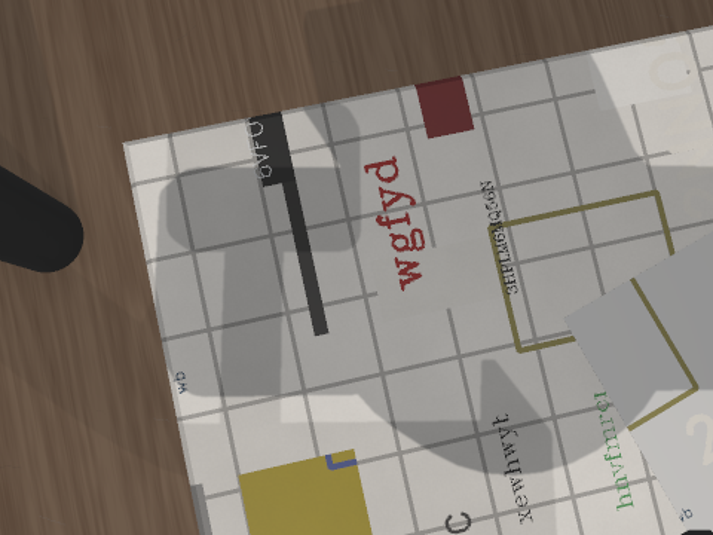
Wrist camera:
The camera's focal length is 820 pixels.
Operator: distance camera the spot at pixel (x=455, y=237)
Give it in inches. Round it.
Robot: 11
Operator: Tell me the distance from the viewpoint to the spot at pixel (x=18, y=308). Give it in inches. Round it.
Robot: 39
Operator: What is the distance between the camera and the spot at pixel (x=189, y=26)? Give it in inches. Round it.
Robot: 41
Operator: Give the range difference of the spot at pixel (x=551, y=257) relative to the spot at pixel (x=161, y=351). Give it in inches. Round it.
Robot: -29
